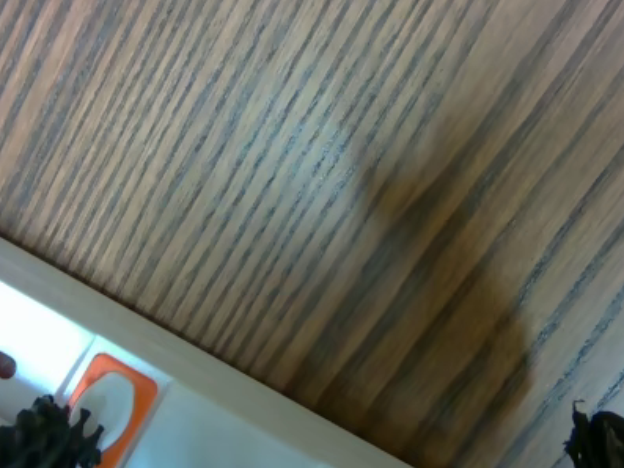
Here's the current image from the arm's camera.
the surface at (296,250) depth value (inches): 4.7
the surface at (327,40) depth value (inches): 4.5
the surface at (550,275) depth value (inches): 4.3
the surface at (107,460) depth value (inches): 4.1
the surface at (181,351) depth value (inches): 4.7
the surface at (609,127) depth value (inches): 4.1
